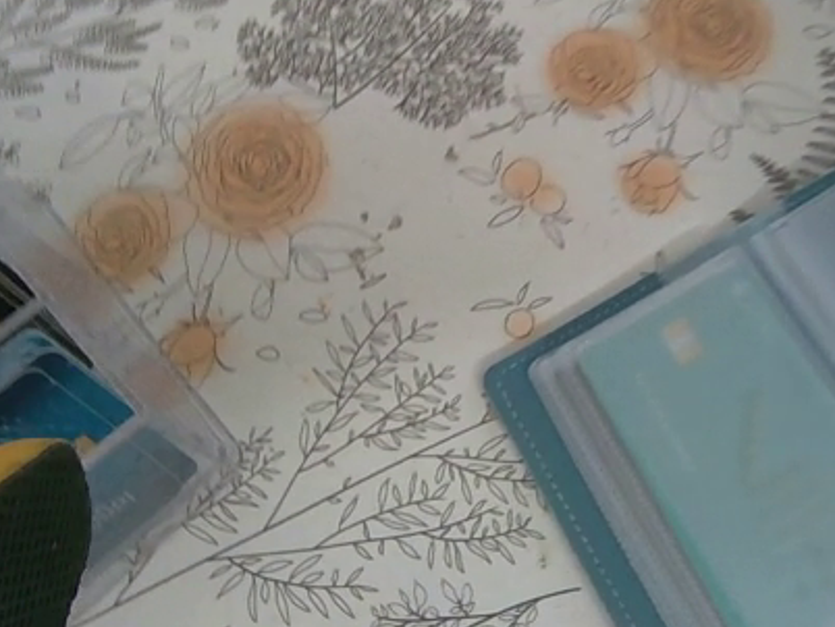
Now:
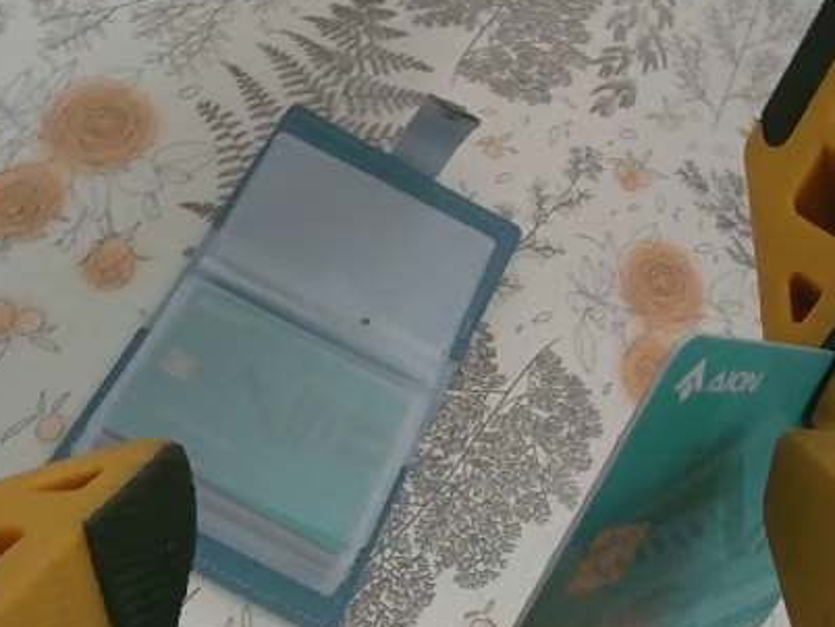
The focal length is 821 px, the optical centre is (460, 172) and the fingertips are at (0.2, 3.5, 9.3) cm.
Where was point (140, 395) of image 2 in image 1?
[627, 350]
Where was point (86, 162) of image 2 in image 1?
[675, 60]
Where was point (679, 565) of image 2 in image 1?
out of view
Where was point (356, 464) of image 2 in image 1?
[823, 582]
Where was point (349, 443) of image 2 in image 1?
[828, 552]
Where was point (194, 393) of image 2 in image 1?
[681, 383]
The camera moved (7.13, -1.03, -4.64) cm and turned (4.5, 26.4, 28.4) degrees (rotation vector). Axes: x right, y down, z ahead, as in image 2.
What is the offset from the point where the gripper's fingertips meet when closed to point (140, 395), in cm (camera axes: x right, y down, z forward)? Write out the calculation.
Match in image 1: (627, 350)
Lens distortion: small
Corrected for the turn = (627, 350) rotated by (-4.5, -26.4, -28.4) degrees = (340, 406)
Disparity in x = 340 − 140 = 200 px
Pixels from centre = 340 − 460 = -120 px
Depth = (focal length × move right − pixels from centre × move ahead) ÷ disparity = (821 × 7.13 − (-120) × (-4.64)) ÷ 200 = (5853.73 − 556.8) ÷ 200 = 5296.93 ÷ 200 = 26.5 cm
Right of the camera = (x − centre x) × depth ÷ focal length = (140 − 460) × 26.5 ÷ 821 = -10.3 cm
Down from the camera = (y − centre y) × depth ÷ focal length = (395 − 172) × 26.5 ÷ 821 = 7.2 cm
Offset = (right, down, depth) − fingertips = (-10.3, 7.2, 26.5) − (0.2, 3.5, 9.3) = (-10.5, 3.7, 17.2) cm
Between the fingers? no
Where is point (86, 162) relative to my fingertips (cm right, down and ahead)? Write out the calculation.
Match in image 1: (675, 60)
Lens distortion: small
Corrected for the turn = (675, 60) rotated by (-4.5, -26.4, -28.4) degrees = (241, 129)
Disparity in x = 241 − 86 = 155 px
Pixels from centre = 241 − 460 = -219 px
Depth = (focal length × move right − pixels from centre × move ahead) ÷ disparity = (821 × 7.13 − (-219) × (-4.64)) ÷ 155 = (5853.73 − 1016.16) ÷ 155 = 4837.57 ÷ 155 = 31.2 cm
Right of the camera ≈ -14.4 cm
Down from the camera ≈ -0.4 cm
Offset = (right, down, depth) − fingertips = (-14.4, -0.4, 31.2) − (0.2, 3.5, 9.3) = (-14.6, -3.9, 21.9) cm
Between the fingers? no
